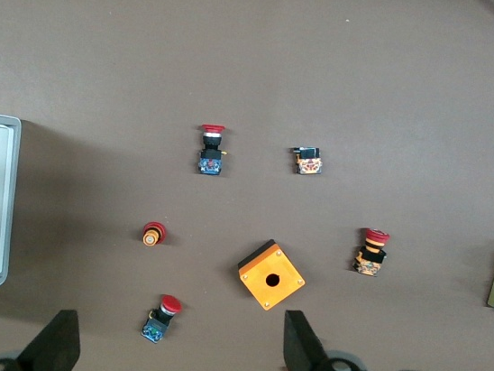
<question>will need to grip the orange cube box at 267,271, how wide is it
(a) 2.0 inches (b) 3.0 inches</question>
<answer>(b) 3.0 inches</answer>
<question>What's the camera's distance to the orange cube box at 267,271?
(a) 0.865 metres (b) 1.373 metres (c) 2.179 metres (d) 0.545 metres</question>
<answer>(d) 0.545 metres</answer>
